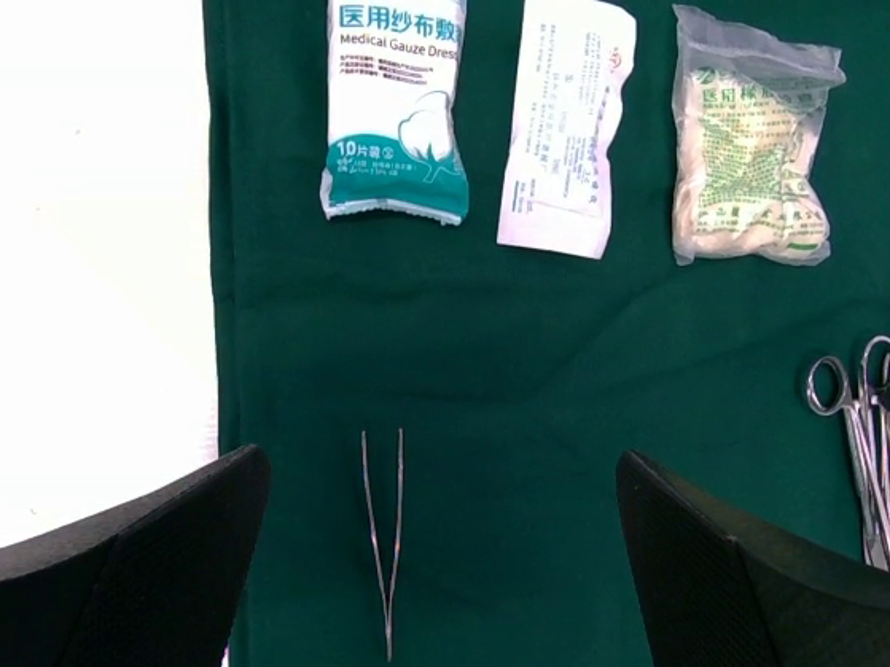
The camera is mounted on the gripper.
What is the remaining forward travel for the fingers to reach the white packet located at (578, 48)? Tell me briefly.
Roughly 8.4 inches ahead of the tips.
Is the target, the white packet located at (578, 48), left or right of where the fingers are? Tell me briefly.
Hmm, right.
